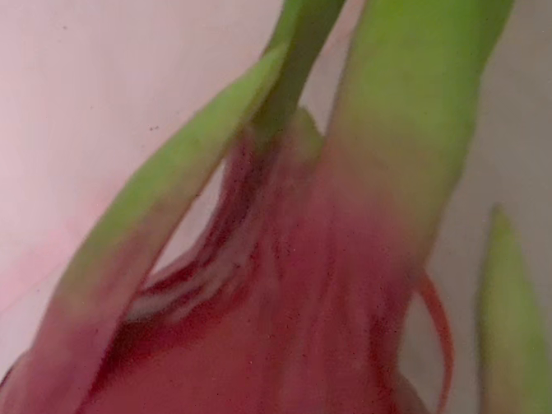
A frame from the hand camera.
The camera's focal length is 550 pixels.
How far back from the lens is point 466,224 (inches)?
4.7 in
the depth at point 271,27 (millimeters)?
127 mm
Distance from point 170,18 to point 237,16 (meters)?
0.017 m
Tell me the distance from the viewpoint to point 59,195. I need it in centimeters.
13.9 cm
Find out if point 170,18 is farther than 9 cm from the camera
yes
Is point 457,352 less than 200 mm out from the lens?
yes
